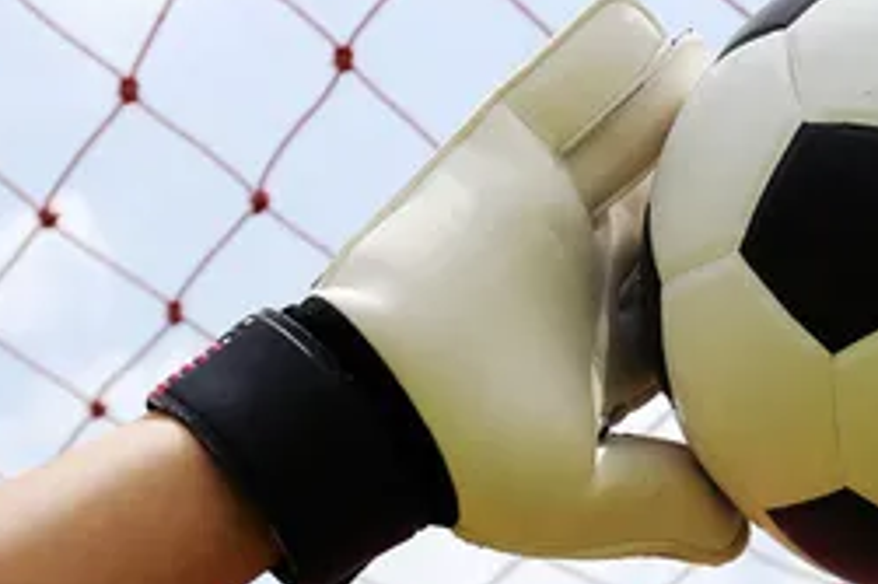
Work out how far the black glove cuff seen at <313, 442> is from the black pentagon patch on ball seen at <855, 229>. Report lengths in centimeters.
A string stretched from the black glove cuff seen at <313, 442> to the black pentagon patch on ball seen at <855, 229> would measure 18.6 centimeters.

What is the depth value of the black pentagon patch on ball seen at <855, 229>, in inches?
The camera sees the black pentagon patch on ball seen at <855, 229> at a depth of 40.5 inches.

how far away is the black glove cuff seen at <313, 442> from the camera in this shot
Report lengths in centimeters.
Looking through the camera, the black glove cuff seen at <313, 442> is about 99.6 centimeters away.

